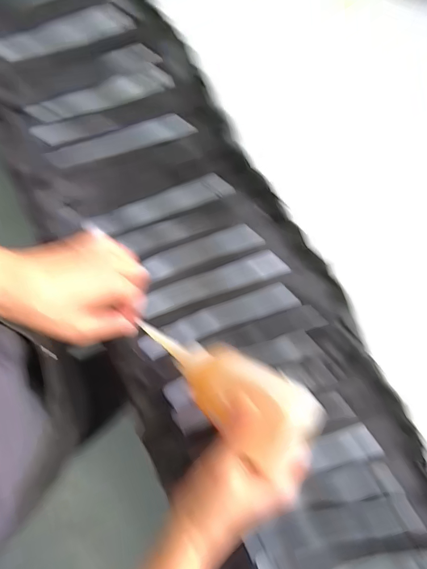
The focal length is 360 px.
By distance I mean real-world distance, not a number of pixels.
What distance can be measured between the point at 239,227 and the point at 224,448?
0.706ft

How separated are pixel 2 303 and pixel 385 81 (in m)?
0.62

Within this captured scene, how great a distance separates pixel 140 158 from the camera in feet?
1.33

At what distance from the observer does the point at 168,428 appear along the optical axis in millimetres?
356

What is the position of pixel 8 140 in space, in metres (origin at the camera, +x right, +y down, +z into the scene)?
(-0.223, -0.157, 0.396)

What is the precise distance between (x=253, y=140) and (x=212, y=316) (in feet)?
1.28

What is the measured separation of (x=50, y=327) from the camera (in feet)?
0.94

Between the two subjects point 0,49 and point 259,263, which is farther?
point 0,49

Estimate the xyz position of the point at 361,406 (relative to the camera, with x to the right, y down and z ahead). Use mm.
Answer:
(144, 119, 355)

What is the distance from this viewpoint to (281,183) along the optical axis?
27.05 inches

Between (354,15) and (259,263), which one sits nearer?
(259,263)

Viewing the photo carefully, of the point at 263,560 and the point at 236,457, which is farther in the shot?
the point at 263,560

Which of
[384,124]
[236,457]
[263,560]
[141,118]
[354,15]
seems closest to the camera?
[236,457]

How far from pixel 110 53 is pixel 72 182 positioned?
0.555 ft

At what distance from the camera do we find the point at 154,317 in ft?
1.24

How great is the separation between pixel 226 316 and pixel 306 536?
225mm

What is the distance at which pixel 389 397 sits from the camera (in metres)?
0.36

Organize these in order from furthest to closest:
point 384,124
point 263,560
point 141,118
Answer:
point 384,124
point 141,118
point 263,560

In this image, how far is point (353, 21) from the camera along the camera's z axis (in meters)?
0.53

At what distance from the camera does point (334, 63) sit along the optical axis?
56.6cm

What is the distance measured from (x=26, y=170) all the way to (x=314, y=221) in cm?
50.3

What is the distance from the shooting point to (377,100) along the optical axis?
597 millimetres

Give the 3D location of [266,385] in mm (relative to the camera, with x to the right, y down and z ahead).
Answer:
(41, 78, 281)
